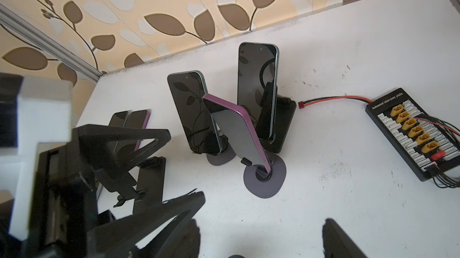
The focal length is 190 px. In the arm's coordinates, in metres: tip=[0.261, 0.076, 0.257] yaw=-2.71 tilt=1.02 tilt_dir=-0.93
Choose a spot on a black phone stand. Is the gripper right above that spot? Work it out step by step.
Black phone stand: pixel (285, 108)
Where the gripper would land: (309, 237)
Error right in the picture: about -0.021 m
Error up in the picture: about 0.229 m
Picture right, in the arm's axes = (cos(yaw), sin(yaw)) = (cos(-2.71), sin(-2.71)) = (-0.908, -0.418)
Picture up, in the arm's axes = (-sin(yaw), cos(yaw)) = (0.418, -0.908)
Move = error right * picture right + error up * picture up = -0.021 * (-0.908, -0.418) + 0.229 * (0.418, -0.908) = (0.115, -0.199) m
New position = tip + move = (0.261, 0.076) + (0.115, -0.199) = (0.376, -0.123) m
Length of the move = sqrt(0.115^2 + (-0.199)^2) = 0.230 m
Lined up (within 0.02 m)? 0.230 >= 0.02, so no
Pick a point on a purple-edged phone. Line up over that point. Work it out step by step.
Purple-edged phone: pixel (230, 117)
Where the gripper would land: (309, 237)
Error right in the picture: about -0.056 m
Error up in the picture: about 0.110 m
Picture right, in the arm's axes = (cos(yaw), sin(yaw)) = (cos(-2.71), sin(-2.71)) = (-0.908, -0.418)
Picture up, in the arm's axes = (-sin(yaw), cos(yaw)) = (0.418, -0.908)
Move = error right * picture right + error up * picture up = -0.056 * (-0.908, -0.418) + 0.110 * (0.418, -0.908) = (0.097, -0.076) m
New position = tip + move = (0.261, 0.076) + (0.097, -0.076) = (0.358, 0.000) m
Length of the move = sqrt(0.097^2 + (-0.076)^2) = 0.123 m
Lined up before moving (within 0.02 m)? 0.123 >= 0.02, so no
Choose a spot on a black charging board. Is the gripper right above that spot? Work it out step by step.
Black charging board: pixel (416, 159)
Where the gripper would land: (309, 237)
Error right in the picture: about 0.174 m
Error up in the picture: about 0.097 m
Picture right, in the arm's axes = (cos(yaw), sin(yaw)) = (cos(-2.71), sin(-2.71)) = (-0.908, -0.418)
Picture up, in the arm's axes = (-sin(yaw), cos(yaw)) = (0.418, -0.908)
Move = error right * picture right + error up * picture up = 0.174 * (-0.908, -0.418) + 0.097 * (0.418, -0.908) = (-0.117, -0.161) m
New position = tip + move = (0.261, 0.076) + (-0.117, -0.161) = (0.144, -0.085) m
Length of the move = sqrt((-0.117)^2 + (-0.161)^2) = 0.199 m
Lined up (within 0.02 m)? 0.199 >= 0.02, so no
